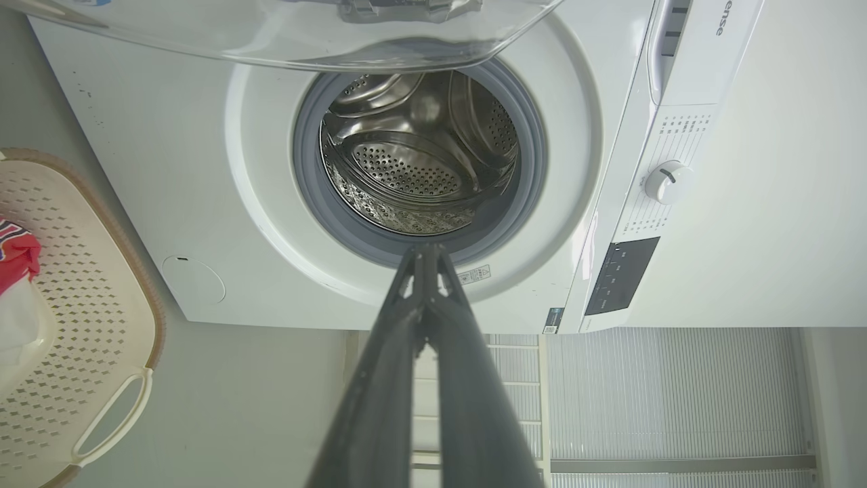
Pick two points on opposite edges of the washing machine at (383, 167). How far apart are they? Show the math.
Actual size ≈ 84.2 cm
Edges: (103, 167), (698, 167)
Apparent size = 698 - 103 = 595 px
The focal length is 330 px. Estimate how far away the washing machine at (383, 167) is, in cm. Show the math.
Depth = focal length × actual size / apparent size = 330 × 84.2 / 595 = 46.7 cm
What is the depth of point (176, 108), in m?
0.414
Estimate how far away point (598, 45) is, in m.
0.357
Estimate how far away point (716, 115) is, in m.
0.402
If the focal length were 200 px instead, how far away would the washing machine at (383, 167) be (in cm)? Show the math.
Depth = focal length × actual size / apparent size = 200 × 84.2 / 595 = 28.3 cm
